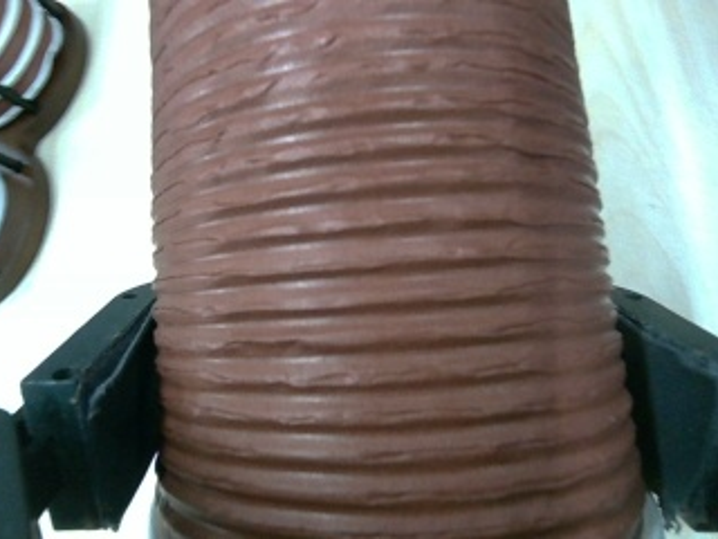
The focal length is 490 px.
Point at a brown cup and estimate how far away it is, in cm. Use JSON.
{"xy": [380, 279], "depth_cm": 5.4}
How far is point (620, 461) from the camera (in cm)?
6.1
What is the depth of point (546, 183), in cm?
6.1
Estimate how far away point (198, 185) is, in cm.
6.5
